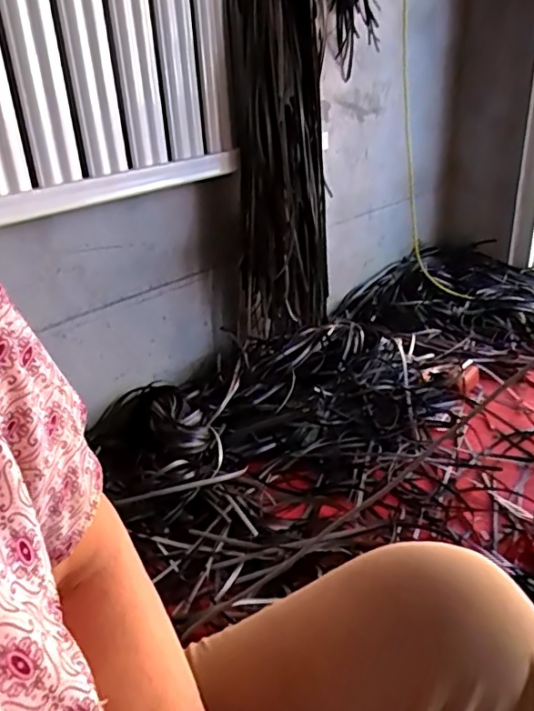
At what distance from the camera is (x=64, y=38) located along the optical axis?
96.2 centimetres

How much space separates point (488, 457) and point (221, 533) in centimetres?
62.1

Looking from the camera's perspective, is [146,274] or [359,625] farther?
[146,274]

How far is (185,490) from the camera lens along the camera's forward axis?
3.645ft

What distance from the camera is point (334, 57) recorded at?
1.646 metres

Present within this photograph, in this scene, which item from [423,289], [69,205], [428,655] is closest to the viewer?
[428,655]

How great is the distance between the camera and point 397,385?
1392 millimetres

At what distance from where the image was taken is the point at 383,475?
47.00 inches

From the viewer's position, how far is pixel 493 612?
1.127 ft

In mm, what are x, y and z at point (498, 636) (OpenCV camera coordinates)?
(133, 162, 334)

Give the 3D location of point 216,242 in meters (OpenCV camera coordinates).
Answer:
(-0.125, -0.281, 1.372)

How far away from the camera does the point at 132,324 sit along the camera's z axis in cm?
133.1

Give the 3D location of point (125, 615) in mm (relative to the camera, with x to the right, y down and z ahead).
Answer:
(-78, 141, 307)

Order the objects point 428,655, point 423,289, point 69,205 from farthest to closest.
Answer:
1. point 423,289
2. point 69,205
3. point 428,655

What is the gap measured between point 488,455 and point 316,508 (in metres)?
0.425

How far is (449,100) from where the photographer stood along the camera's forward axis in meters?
2.106

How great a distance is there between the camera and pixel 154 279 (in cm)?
132.4

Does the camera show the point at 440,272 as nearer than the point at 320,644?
No

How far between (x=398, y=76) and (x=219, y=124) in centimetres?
80.1

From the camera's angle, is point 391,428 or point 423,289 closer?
point 391,428

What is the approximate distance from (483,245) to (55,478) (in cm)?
235.8

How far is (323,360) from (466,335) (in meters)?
0.599

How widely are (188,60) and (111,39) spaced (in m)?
0.179
